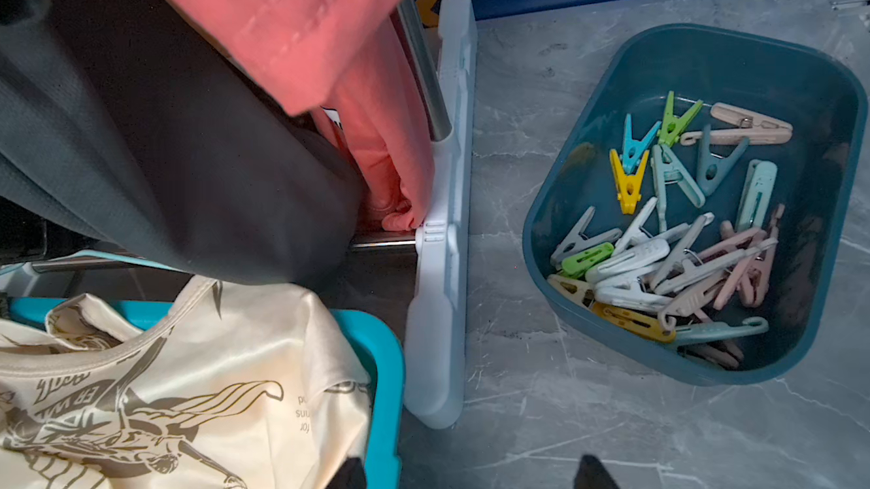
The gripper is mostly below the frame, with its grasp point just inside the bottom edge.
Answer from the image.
(1) If the gripper moves 5 centimetres in the direction it points, is it still short of the teal basket at (376, 346), or not?
Solution: Yes
(2) sideways move needed to align with the white clothespin at (576, 242)? Use a full sentence.
Solution: With respect to the gripper tips, the lateral displacement of the white clothespin at (576, 242) is 7.7 centimetres right.
(3) What's the range from the camera to the white clothespin at (576, 242)? Use a full sentence.
Solution: Relative to the camera, the white clothespin at (576, 242) sits at a depth of 32.9 centimetres.
(4) Tell me which way, left or right, the TCP should go for the teal basket at (376, 346). Use a full sentence.
Solution: The teal basket at (376, 346) is positioned to the gripper's left.
